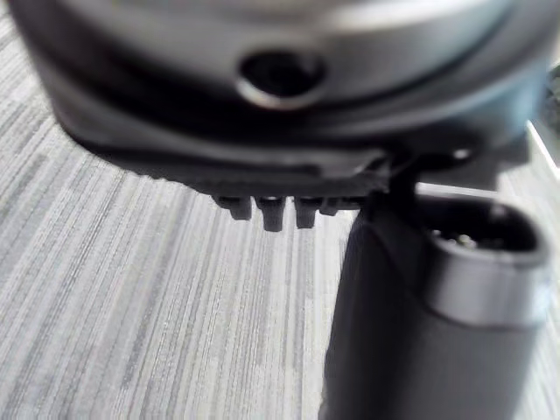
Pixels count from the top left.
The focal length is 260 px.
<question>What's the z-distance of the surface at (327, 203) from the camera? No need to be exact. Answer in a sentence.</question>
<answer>The z-distance from the camera to the surface at (327, 203) is 10 centimetres.</answer>
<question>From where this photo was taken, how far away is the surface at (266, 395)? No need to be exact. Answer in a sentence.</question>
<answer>From the lens, the surface at (266, 395) is about 48 centimetres away.</answer>
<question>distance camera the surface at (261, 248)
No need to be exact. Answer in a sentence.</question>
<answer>The range from the camera to the surface at (261, 248) is 57 centimetres.</answer>
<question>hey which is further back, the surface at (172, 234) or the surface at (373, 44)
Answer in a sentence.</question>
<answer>In terms of distance to the camera, between the surface at (172, 234) and the surface at (373, 44) the larger belongs to the surface at (172, 234).</answer>
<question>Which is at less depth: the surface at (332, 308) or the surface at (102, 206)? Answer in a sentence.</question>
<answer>Looking at the surface at (332, 308) and the surface at (102, 206), what sits nearer the lens is the surface at (102, 206).</answer>
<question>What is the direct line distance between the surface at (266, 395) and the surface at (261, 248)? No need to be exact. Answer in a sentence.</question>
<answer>The distance from the surface at (266, 395) to the surface at (261, 248) is 28 centimetres.</answer>
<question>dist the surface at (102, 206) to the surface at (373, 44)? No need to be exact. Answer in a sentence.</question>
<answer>A straight line from the surface at (102, 206) to the surface at (373, 44) would be 54 centimetres long.</answer>
